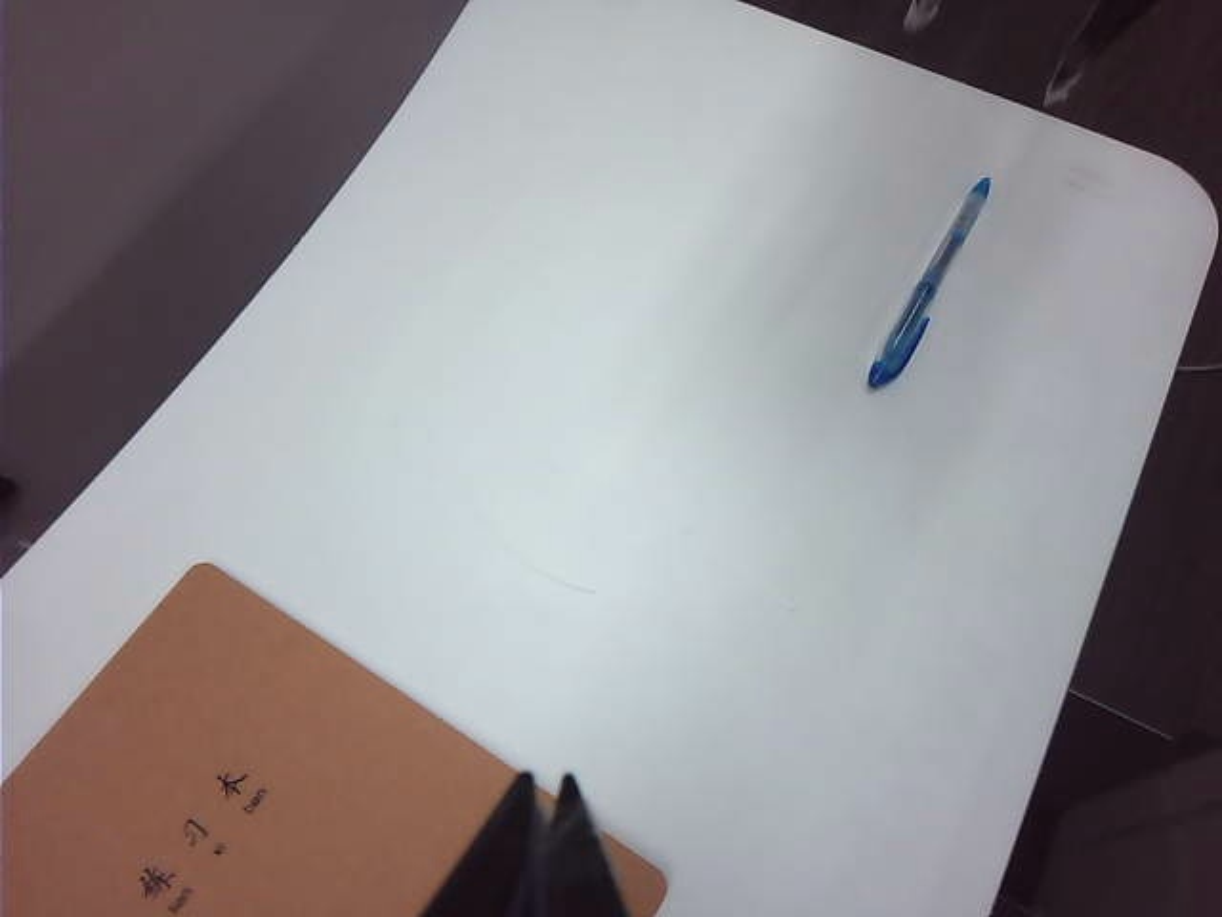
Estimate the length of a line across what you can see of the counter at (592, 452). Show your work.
Actual span: about 44.0 cm
Endpoints: (230, 330), (1088, 619)
Span in the image = sqrt((1088 - 230)^2 + (619 - 330)^2) = 905 px
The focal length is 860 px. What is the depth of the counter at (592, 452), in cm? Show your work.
Distance = focal length * actual span / span in the image = 860 * 44.0 / 905 = 41.8 cm
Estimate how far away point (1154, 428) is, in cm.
42.3
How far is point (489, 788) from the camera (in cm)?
35.9
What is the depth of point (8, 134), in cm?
64.2
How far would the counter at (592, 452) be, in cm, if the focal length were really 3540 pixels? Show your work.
Distance = focal length * actual span / span in the image = 3540 * 44.0 / 905 = 172.1 cm
